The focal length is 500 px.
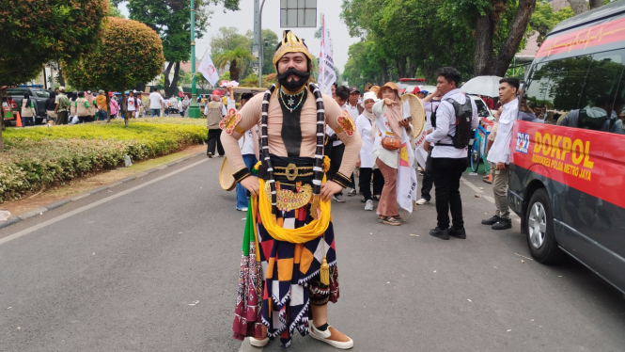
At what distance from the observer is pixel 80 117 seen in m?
21.3

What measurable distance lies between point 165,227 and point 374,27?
40919 millimetres

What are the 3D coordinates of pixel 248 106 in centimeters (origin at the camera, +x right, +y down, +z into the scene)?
(-41, -45, 325)

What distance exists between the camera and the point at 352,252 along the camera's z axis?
5.53m

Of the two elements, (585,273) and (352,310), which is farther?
(585,273)

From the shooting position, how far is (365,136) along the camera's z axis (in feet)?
26.3

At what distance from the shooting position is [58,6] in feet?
28.0

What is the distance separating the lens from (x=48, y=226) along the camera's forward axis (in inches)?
252

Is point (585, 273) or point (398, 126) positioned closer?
point (585, 273)

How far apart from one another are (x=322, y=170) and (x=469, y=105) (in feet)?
11.2

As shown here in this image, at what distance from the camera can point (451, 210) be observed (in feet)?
20.4

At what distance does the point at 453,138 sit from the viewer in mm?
5883

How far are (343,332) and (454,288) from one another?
1396mm

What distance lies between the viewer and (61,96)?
63.0 feet

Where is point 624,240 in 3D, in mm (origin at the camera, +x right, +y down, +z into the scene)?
(2244, 463, 3621)

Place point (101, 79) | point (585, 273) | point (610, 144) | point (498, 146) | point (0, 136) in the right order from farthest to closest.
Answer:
point (101, 79) > point (0, 136) > point (498, 146) > point (585, 273) > point (610, 144)

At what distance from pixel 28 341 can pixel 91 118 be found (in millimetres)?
24012

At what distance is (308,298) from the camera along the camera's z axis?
10.5 feet

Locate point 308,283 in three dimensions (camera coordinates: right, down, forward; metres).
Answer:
(-0.02, 0.69, 3.23)

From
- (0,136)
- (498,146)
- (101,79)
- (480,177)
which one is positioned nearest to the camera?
(498,146)

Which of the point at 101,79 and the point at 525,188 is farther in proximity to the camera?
the point at 101,79

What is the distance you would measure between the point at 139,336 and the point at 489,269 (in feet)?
11.1

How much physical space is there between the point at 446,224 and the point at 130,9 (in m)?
46.0
